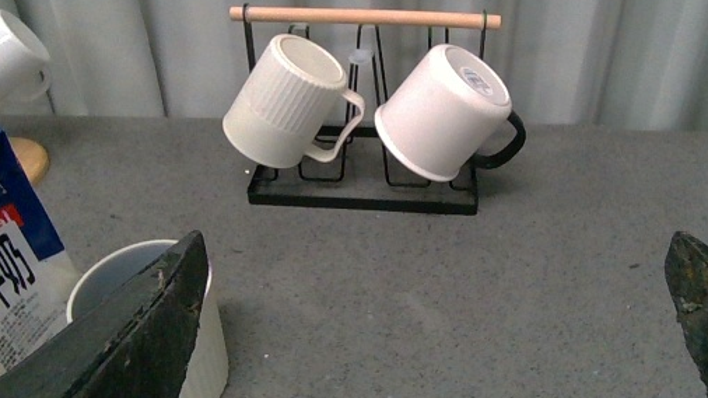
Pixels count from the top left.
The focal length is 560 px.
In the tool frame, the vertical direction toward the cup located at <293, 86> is down.
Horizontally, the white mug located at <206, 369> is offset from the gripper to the left.
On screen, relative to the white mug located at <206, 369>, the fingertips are higher.
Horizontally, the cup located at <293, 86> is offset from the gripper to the left.
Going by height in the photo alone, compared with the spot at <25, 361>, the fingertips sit higher.
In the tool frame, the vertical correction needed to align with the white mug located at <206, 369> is 24 centimeters down.
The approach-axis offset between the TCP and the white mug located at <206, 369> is 15 centimeters.
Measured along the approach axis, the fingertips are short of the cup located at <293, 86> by 34 centimeters.
